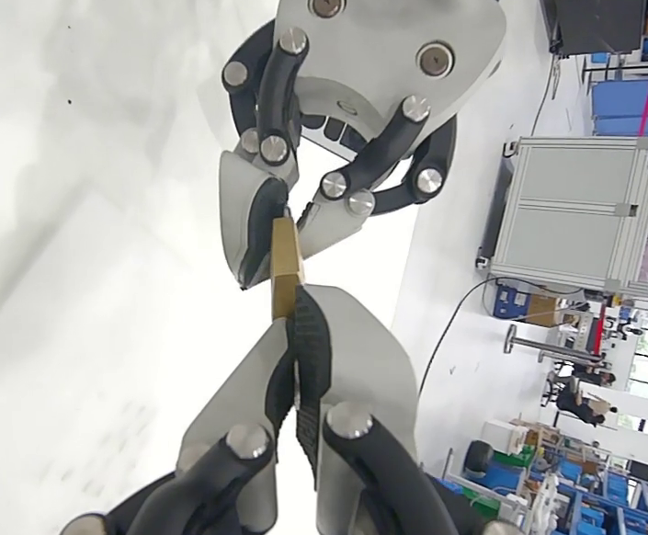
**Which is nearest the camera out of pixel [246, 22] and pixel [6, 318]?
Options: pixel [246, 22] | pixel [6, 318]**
pixel [6, 318]

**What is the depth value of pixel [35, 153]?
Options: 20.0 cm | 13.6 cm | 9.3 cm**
20.0 cm

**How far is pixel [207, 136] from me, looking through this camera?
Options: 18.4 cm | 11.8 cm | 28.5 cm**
28.5 cm

